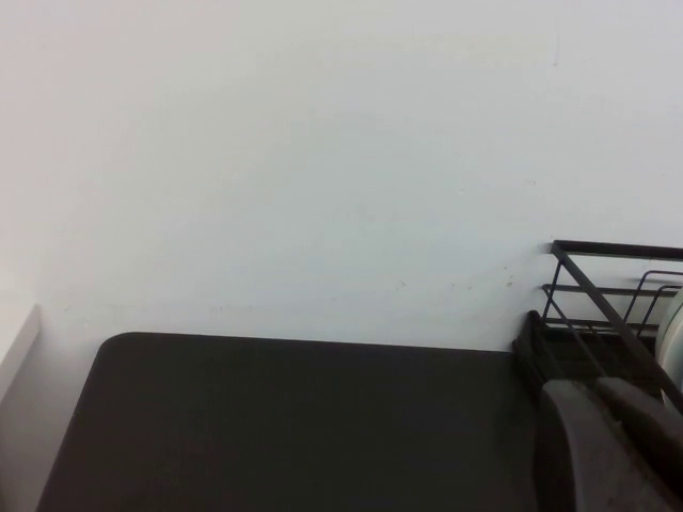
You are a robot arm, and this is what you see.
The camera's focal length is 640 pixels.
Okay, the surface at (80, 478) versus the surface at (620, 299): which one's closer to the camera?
The surface at (80, 478) is in front.
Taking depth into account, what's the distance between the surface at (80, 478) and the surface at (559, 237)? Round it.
Around 20 inches, point to point.
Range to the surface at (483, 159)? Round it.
It's 25 inches away.
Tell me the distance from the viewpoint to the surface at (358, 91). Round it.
23 inches or so.
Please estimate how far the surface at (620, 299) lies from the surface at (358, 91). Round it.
15 inches or so.
